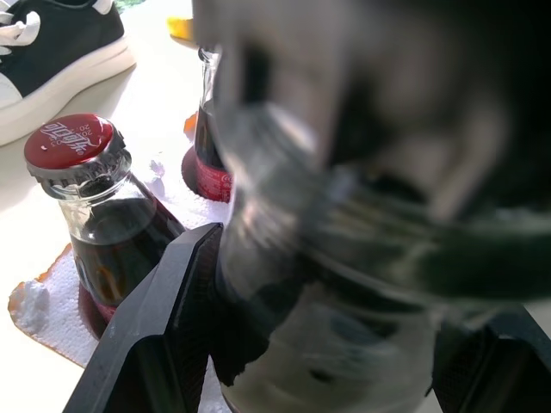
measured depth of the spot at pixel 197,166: 0.197 m
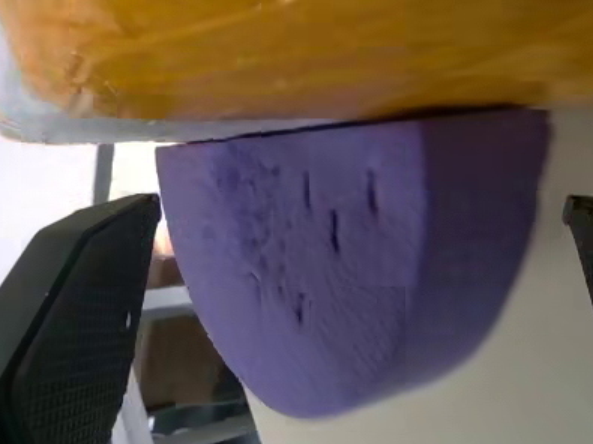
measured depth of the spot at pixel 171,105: 0.074 m
